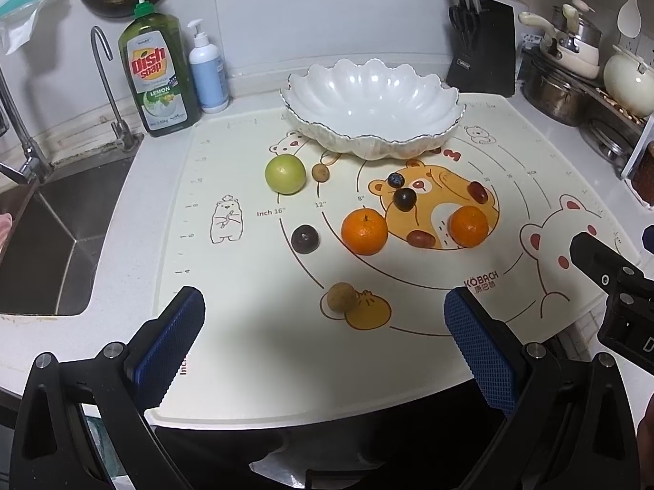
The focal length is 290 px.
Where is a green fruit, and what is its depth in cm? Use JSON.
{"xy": [284, 173], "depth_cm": 33.2}
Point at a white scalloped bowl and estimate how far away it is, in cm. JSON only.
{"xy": [371, 111], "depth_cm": 49.4}
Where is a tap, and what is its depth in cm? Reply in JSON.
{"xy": [126, 139], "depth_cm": 46.7}
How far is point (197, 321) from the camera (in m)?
0.095
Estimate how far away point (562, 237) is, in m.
0.298
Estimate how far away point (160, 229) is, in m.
0.325
